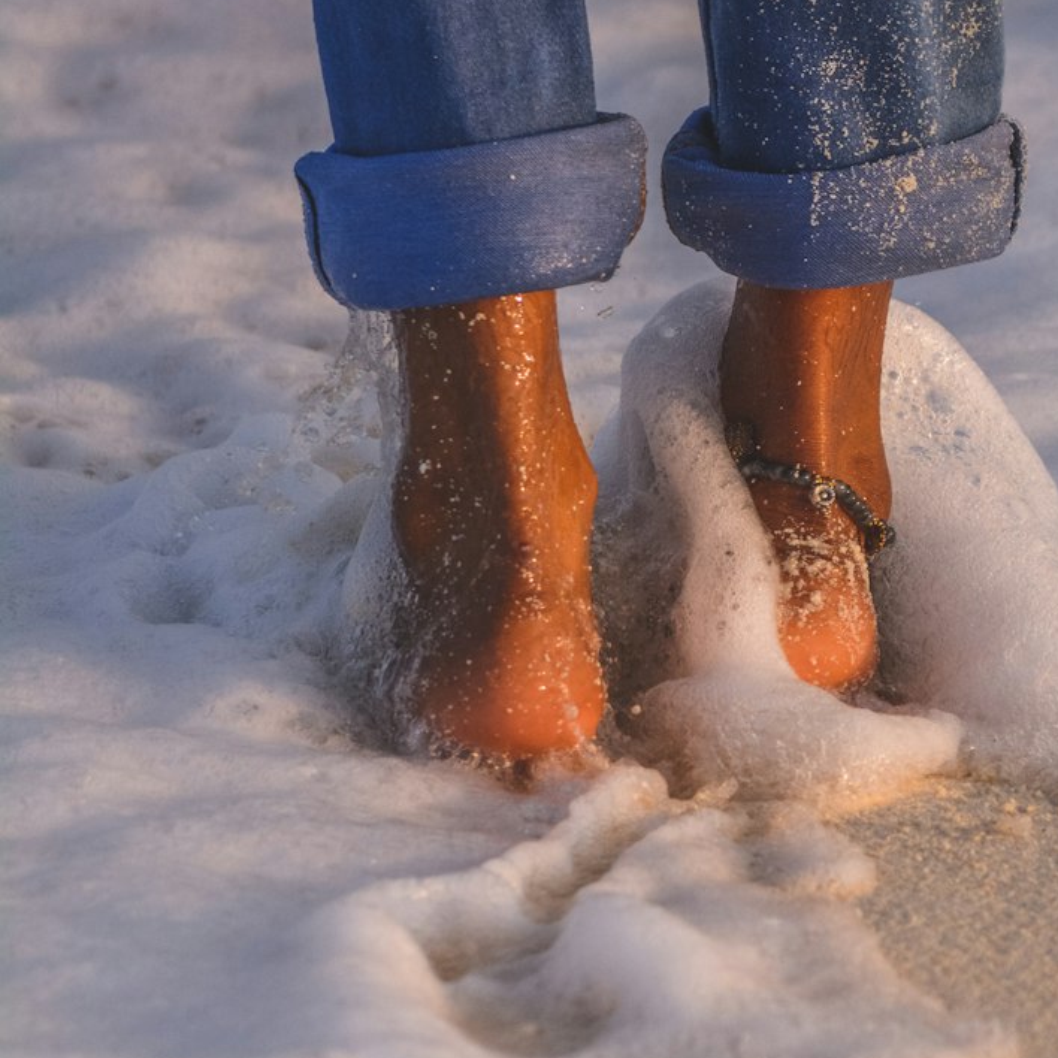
What's the as-the-crow-flies distance from the anklet bracelet at <813, 484> to the rolled jeans cuff at <848, 209>? Approx. 0.12 m.
What's the camera depth reading for the anklet bracelet at <813, 484>? Approx. 1.36 m.
From this vantage point, how far off is the spot at pixel <937, 537>? Approx. 1.43 m.
